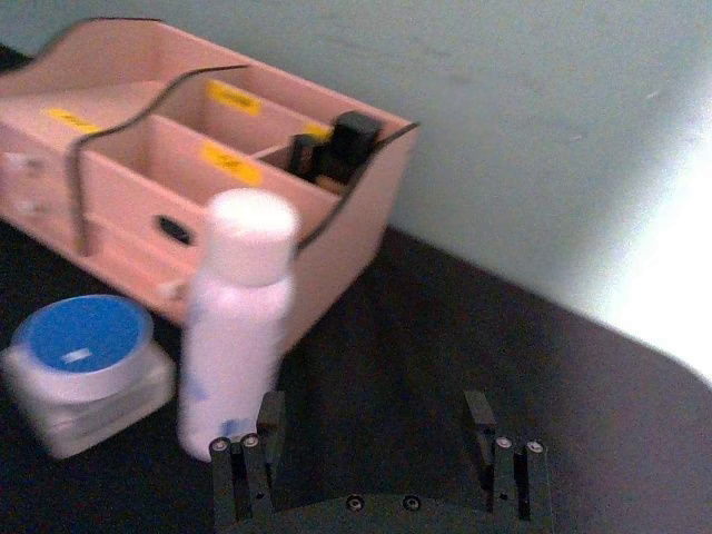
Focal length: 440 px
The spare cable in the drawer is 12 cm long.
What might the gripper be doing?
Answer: Possibly reaching for an item
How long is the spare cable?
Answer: The spare cable is 12 cm long.
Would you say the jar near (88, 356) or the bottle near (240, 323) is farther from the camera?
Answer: I'd go with the jar.
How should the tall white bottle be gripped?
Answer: Gently around its body, keeping it upright
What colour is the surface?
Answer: Black or very dark
